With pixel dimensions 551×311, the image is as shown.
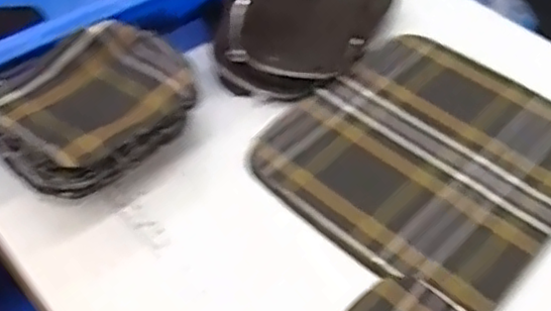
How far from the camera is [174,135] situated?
0.57 metres

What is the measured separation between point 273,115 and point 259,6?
0.10 metres

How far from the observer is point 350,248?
0.50 metres

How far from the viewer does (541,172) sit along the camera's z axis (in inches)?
21.69

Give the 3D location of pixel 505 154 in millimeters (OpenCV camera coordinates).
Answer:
(189, -1, 566)

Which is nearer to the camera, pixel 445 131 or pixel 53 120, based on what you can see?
pixel 53 120

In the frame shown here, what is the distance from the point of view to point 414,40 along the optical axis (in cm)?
66.0

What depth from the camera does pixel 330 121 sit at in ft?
1.92

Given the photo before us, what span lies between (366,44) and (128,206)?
289 mm

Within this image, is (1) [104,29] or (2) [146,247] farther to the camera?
(1) [104,29]

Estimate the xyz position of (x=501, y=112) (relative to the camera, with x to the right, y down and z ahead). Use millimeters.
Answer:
(198, -38, 603)

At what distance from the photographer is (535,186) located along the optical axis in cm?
54.2

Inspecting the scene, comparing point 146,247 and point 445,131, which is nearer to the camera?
point 146,247

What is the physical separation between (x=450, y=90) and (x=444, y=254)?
183 millimetres

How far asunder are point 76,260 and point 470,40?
0.44 meters

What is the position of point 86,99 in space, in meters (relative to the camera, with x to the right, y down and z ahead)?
(-0.152, -0.045, 0.533)

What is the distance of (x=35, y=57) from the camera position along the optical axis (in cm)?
54.2

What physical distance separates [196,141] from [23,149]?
14.1 centimetres

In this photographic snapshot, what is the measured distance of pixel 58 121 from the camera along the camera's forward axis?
1.700 feet

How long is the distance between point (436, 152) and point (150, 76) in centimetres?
24.6

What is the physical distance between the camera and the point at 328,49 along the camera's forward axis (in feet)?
2.01
